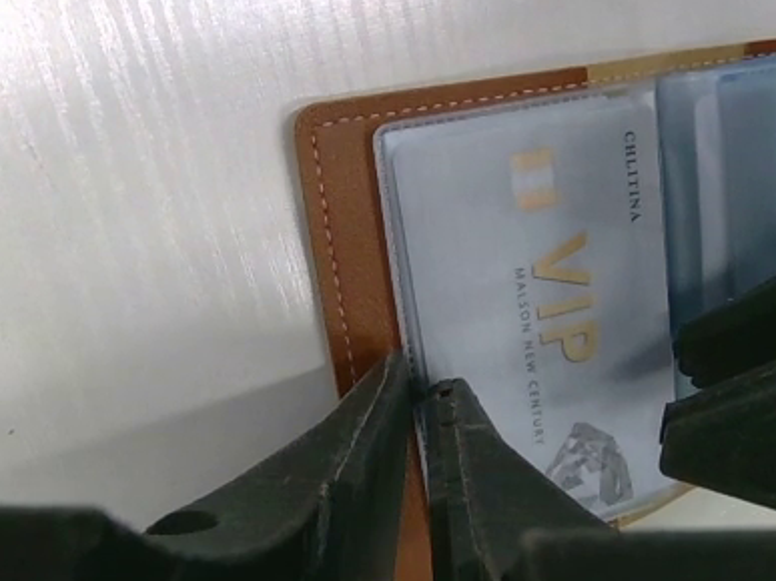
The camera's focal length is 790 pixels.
If paint floods the photo upward from the bottom, does the pale blue credit card near x=524, y=219 stay clear of it longer than the wallet? -> no
Suppose a robot must pull the pale blue credit card near x=524, y=219, not push it, so it lines up with the image centre. Which side of the pale blue credit card near x=524, y=219 should the gripper hold, left or right? -> left
If the pale blue credit card near x=524, y=219 were nudged slightly to the left from the camera's view, would the pale blue credit card near x=524, y=219 and the wallet end up closer together or further apart? -> closer together
If rows were numbered upward starting from the bottom edge, which of the wallet or the pale blue credit card near x=524, y=219 would be in a higher-numbered row? -> the wallet
